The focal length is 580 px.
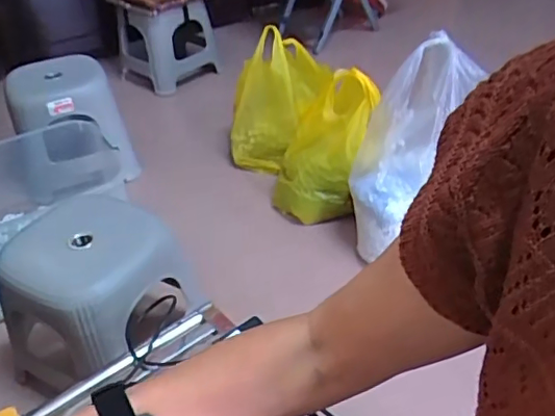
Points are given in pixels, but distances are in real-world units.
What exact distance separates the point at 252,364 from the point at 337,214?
1.099m

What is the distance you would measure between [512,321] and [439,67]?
1065mm

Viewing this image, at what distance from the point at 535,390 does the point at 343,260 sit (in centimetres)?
147.7

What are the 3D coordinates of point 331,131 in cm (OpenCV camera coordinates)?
(13.3, -18.8, 143.3)

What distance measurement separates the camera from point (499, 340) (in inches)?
9.86

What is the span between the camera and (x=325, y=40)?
2.408m

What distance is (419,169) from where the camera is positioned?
1348mm

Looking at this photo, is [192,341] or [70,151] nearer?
[192,341]

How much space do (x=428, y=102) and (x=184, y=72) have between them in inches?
48.42

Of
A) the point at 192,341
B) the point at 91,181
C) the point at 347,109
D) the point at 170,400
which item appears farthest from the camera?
the point at 91,181

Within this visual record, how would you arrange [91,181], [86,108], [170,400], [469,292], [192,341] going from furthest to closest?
[91,181]
[86,108]
[192,341]
[170,400]
[469,292]

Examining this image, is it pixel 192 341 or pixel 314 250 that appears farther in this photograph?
pixel 314 250

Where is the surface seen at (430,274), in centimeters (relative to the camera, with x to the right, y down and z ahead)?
(7.3, 3.2, 27.8)

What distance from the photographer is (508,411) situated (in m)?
0.254

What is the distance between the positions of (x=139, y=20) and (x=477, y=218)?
2.108 meters

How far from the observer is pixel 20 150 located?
1.514 m

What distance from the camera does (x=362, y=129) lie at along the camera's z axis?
4.555ft

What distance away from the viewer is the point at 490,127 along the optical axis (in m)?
0.254

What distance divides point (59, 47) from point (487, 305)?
2702 mm

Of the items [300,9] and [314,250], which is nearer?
[314,250]

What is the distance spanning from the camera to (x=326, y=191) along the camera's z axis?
4.827 feet

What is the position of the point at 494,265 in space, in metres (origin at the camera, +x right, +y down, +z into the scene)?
(0.095, 0.025, 0.254)

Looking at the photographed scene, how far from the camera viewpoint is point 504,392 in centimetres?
25.7
